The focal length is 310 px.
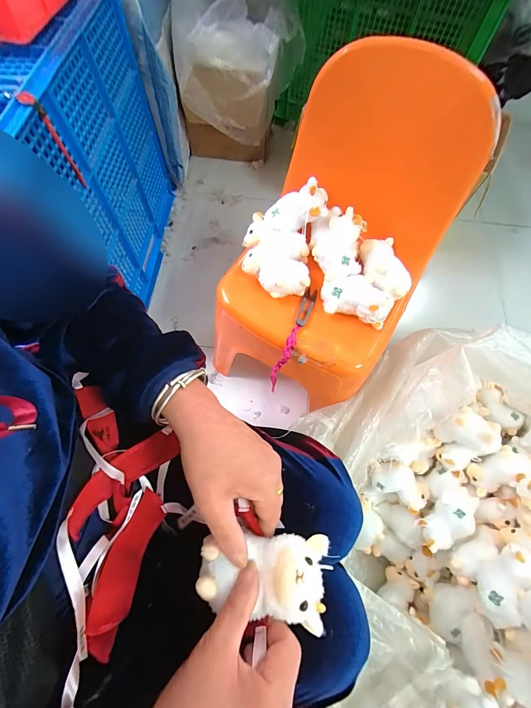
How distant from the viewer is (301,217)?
0.577 meters

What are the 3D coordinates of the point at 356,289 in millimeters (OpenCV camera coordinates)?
(161, -114, 543)

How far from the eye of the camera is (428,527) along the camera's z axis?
597 mm

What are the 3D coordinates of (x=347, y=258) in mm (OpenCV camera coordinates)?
(144, -168, 538)

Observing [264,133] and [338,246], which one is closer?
[338,246]

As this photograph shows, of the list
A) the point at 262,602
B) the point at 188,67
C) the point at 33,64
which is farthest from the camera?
the point at 188,67

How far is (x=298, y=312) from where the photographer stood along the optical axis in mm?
559

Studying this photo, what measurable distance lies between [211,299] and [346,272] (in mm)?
541

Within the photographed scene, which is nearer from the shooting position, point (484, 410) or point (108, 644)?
point (108, 644)

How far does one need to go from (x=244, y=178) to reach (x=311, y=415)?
0.921 meters

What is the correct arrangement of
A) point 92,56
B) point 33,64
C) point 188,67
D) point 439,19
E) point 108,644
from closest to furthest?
point 108,644 < point 33,64 < point 92,56 < point 188,67 < point 439,19

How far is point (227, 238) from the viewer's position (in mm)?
991

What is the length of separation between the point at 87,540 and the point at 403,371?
565mm

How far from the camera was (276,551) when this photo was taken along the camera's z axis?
0.847 ft

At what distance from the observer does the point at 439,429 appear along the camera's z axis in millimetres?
647

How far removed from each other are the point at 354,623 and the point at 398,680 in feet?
1.022

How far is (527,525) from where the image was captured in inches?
21.61

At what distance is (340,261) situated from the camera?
0.540m

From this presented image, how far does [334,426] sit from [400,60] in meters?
0.584

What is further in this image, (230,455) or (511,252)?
(511,252)

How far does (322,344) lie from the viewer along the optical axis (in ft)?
1.735

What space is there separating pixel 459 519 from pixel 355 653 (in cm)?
40.6

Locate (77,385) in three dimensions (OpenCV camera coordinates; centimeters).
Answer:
(-21.6, 3.7, 35.4)
